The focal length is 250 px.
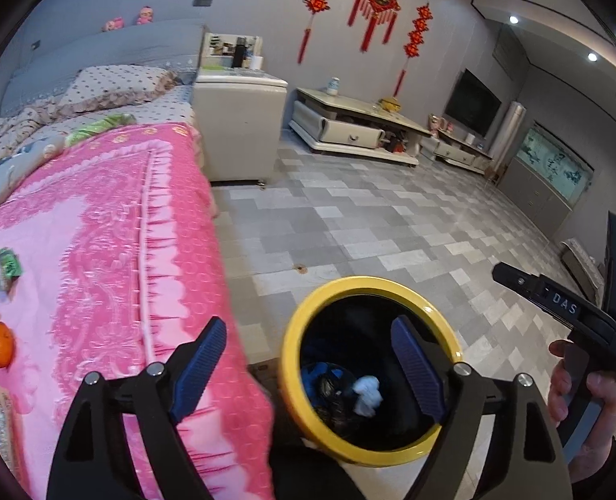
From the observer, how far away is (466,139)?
3.243m

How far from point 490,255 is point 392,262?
107.8cm

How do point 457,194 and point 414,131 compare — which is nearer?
point 414,131

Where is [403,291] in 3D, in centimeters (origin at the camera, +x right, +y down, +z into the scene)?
(15.4, 6.6, 37.1)

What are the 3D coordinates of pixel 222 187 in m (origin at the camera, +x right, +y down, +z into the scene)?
(-0.473, -0.347, 1.275)

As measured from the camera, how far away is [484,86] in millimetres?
2519

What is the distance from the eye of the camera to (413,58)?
206.5 cm

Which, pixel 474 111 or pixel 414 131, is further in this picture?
pixel 474 111

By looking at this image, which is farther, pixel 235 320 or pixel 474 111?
pixel 474 111

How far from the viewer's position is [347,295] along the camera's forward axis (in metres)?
0.357

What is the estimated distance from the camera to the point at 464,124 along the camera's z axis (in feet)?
9.919

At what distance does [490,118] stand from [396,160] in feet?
9.731

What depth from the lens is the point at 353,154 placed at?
2149 mm

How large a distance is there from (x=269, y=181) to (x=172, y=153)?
1030 mm

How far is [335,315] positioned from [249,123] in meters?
1.050

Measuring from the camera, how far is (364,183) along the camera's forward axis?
1.727m

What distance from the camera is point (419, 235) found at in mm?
1419
